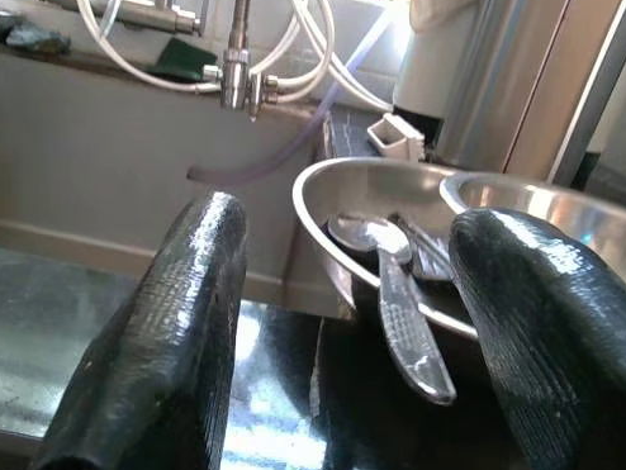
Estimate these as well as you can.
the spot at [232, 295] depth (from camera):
78 millimeters.
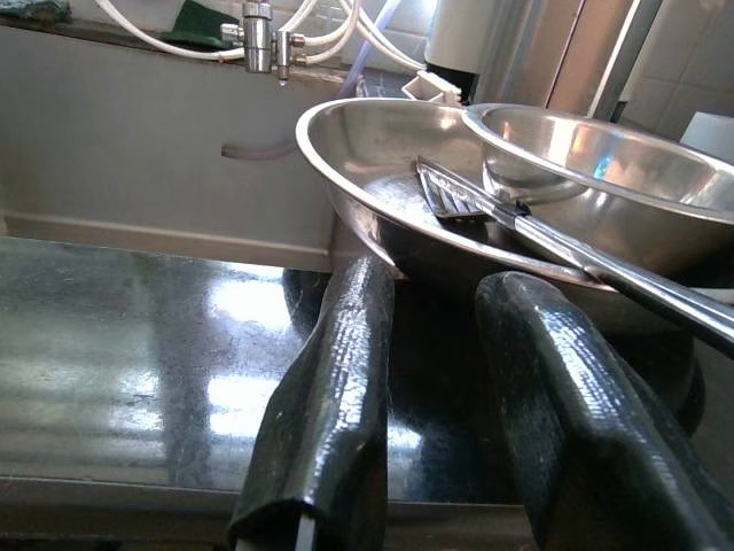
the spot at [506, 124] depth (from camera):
226 millimeters.
